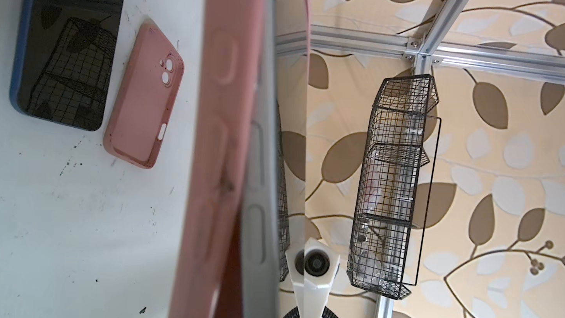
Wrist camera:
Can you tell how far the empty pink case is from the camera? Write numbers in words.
thirty-one centimetres
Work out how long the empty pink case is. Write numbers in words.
fifteen centimetres
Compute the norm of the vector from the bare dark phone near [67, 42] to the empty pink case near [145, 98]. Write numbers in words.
ten centimetres
